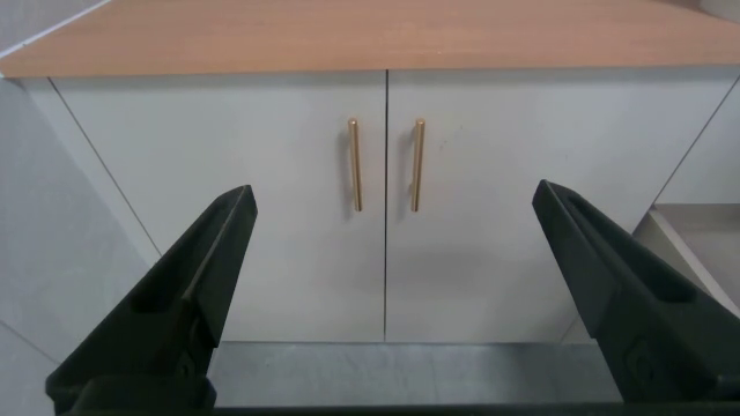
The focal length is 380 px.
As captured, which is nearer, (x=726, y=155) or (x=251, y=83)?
(x=251, y=83)

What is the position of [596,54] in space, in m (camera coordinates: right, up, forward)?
(0.224, 0.156, 0.366)

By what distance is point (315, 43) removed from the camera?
38.4 centimetres

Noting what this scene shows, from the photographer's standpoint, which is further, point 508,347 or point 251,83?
point 508,347

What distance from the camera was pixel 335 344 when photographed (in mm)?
919

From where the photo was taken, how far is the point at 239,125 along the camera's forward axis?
43.3cm

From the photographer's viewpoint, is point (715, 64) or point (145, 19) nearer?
point (715, 64)

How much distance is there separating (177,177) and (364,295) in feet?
1.204

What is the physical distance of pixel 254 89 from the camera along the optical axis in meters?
0.402

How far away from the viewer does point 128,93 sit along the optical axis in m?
0.407

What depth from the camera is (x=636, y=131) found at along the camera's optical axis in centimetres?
44.4

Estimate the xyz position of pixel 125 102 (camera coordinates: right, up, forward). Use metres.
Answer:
(-0.271, 0.123, 0.414)

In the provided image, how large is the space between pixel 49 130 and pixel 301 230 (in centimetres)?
32.7

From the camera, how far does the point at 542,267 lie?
0.637m

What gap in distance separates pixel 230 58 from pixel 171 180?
0.206 m

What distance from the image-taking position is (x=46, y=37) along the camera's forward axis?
41.4 centimetres

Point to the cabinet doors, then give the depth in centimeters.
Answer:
(266, 208), 52.9 centimeters

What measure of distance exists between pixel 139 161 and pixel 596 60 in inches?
21.01
